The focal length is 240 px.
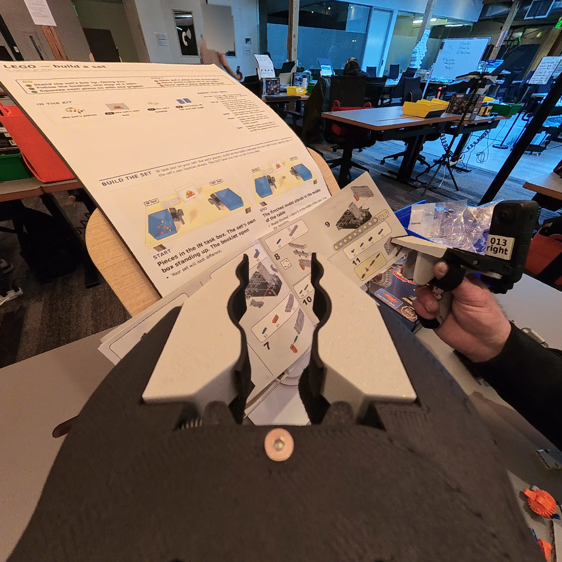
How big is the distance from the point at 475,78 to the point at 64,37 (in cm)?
689.0

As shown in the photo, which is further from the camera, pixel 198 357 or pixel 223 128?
pixel 223 128

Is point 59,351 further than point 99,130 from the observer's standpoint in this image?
Yes

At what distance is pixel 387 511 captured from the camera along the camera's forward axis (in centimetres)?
4.1

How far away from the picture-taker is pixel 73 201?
2.460 metres

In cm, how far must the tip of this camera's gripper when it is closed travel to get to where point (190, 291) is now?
10.5

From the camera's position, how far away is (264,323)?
233 mm

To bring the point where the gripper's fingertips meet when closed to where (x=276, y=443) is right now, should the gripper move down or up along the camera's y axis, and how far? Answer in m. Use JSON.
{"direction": "down", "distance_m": 0.051}

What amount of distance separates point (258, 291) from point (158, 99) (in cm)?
26.5

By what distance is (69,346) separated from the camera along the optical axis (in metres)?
0.454

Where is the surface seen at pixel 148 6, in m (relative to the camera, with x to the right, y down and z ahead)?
(-2.778, -5.756, 4.945)

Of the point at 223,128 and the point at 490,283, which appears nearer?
the point at 223,128

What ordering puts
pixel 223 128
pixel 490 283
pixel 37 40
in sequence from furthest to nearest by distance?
1. pixel 37 40
2. pixel 490 283
3. pixel 223 128

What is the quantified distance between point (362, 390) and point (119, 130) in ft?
1.026

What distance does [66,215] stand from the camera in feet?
4.894

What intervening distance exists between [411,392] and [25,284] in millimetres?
2317

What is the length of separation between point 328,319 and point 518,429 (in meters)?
0.501

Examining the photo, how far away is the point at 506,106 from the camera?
110.30 inches

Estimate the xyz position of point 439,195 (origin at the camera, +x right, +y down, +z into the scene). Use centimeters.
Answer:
(188.0, -101.7, 279.1)

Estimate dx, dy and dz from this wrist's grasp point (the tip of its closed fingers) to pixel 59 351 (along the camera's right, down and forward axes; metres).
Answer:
(-0.419, 0.148, 0.295)

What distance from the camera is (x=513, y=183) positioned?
3.087 metres

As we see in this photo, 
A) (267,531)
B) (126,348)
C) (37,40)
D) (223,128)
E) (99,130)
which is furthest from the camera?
(37,40)

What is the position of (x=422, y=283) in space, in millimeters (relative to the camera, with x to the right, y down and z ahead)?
(195, 3, 325)

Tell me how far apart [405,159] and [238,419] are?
350.3 centimetres

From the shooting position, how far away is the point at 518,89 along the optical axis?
161.45 inches

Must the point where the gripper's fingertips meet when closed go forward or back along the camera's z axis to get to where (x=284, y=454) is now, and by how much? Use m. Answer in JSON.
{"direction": "back", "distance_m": 0.100}

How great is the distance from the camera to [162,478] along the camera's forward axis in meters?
0.045
